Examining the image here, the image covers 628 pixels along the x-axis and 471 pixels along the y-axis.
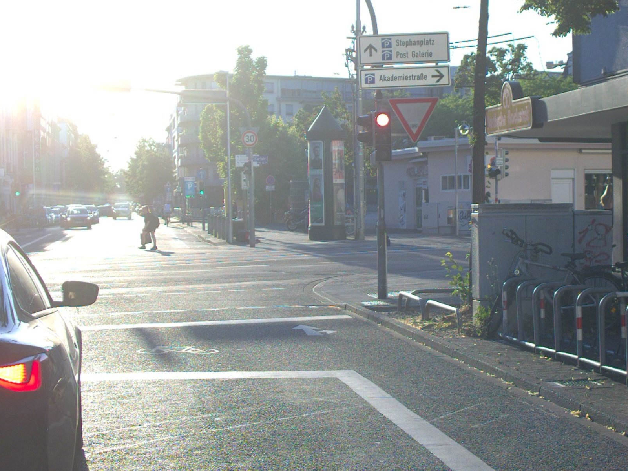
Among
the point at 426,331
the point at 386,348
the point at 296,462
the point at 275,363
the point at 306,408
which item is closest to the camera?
the point at 296,462

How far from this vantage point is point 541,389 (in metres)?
11.3

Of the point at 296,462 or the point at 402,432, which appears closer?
the point at 296,462

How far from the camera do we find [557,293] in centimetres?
1483

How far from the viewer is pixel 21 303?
5463 millimetres

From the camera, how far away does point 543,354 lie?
44.3ft

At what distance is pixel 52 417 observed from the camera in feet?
16.3

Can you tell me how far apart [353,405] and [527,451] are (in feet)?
7.56

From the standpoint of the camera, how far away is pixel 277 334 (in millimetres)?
16739

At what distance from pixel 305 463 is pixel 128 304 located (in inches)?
539

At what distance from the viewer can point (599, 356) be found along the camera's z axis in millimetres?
13059

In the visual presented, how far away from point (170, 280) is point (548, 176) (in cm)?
3213

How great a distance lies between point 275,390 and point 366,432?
2288 mm

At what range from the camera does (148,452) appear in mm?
8461

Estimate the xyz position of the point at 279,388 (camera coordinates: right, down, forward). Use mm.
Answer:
(-302, 1320, 11699)

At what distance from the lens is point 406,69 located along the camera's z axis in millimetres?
21981

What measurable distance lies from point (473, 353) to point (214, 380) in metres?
3.11

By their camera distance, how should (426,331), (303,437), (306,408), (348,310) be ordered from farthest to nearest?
(348,310) → (426,331) → (306,408) → (303,437)

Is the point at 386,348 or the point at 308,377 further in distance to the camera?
the point at 386,348

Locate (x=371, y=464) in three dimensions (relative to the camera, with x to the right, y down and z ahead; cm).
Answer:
(35, 140, 826)

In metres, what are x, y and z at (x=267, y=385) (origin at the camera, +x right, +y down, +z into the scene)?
(-0.41, 1.30, 11.74)

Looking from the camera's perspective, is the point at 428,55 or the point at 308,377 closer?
the point at 308,377

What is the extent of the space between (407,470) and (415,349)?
6.88 meters
